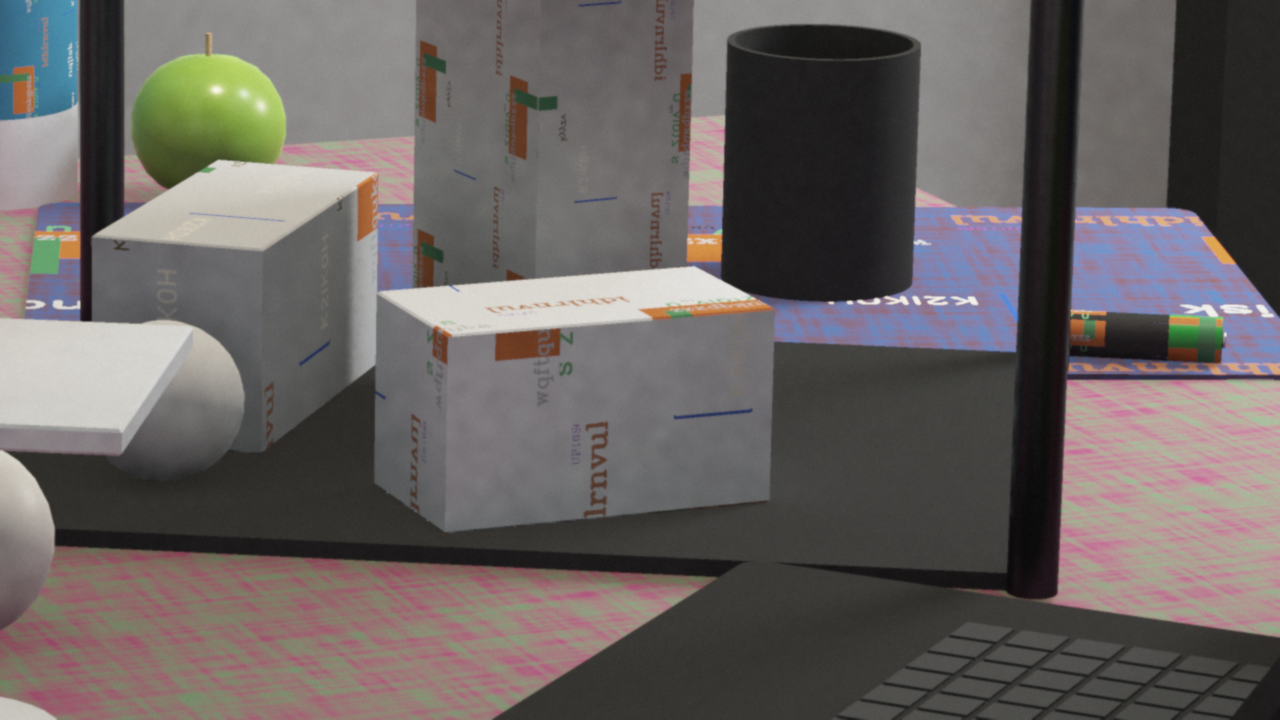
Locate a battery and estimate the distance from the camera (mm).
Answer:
[1146, 336], 2150 mm

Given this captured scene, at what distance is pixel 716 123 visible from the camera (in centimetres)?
259.9

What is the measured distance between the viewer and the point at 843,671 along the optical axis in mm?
1721

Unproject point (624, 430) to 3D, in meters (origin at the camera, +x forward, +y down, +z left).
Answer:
(1.892, 0.024, 0.005)

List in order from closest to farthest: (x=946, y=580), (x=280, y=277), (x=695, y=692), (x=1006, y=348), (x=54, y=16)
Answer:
1. (x=695, y=692)
2. (x=946, y=580)
3. (x=280, y=277)
4. (x=1006, y=348)
5. (x=54, y=16)

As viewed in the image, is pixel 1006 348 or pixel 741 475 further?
pixel 1006 348

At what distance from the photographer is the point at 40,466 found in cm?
194.6

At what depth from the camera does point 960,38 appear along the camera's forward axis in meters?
5.020

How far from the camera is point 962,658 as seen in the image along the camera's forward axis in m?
1.733

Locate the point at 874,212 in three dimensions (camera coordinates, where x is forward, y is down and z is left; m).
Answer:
(2.240, -0.060, -0.096)

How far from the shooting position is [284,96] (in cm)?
527.6

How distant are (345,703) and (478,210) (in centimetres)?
34.5

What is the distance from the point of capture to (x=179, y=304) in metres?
1.963

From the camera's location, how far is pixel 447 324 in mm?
1871

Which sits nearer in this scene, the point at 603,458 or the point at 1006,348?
the point at 603,458

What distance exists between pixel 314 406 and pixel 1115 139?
3023mm

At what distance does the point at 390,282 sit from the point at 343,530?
39.4 centimetres

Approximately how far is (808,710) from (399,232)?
704 mm

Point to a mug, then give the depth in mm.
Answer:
[820,162], 2229 mm
